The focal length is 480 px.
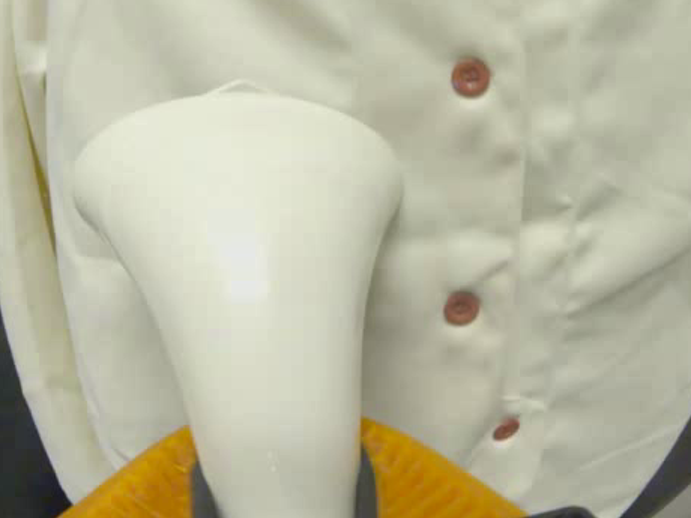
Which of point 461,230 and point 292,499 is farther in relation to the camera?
point 461,230

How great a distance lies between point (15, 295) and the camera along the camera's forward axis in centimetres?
18.1

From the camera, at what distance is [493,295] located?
0.19 metres

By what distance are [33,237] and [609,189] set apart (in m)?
0.24

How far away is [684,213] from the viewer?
18.1cm

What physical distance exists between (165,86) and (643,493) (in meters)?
0.41

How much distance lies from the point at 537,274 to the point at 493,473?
0.429 ft

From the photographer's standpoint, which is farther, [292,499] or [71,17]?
[71,17]

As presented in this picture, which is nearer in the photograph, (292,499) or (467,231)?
(292,499)

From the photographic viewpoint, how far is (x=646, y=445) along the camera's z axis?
9.28 inches

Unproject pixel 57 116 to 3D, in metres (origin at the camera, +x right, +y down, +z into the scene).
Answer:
(-0.106, -0.059, 0.148)

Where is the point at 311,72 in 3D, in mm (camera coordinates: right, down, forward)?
(-10, -71, 151)

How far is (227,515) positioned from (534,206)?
157mm

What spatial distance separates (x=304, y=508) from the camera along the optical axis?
3.78 inches

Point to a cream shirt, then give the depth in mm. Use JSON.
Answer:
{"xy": [370, 105], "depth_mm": 157}

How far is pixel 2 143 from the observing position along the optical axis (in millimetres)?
156

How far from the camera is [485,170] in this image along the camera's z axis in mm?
169

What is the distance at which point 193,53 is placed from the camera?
14.2 centimetres

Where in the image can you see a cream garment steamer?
(250,301)
